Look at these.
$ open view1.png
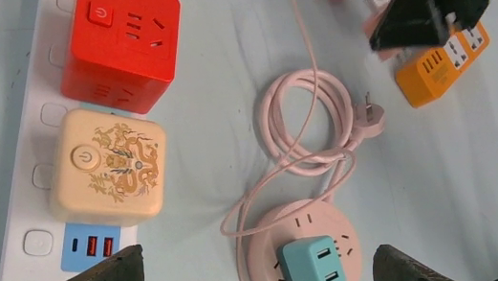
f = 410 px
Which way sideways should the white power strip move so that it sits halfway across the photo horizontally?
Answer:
right
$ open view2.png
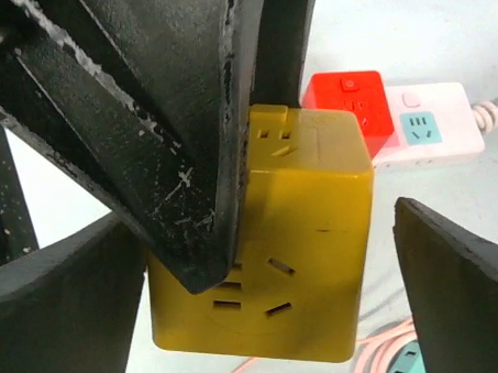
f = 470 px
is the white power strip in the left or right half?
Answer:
right
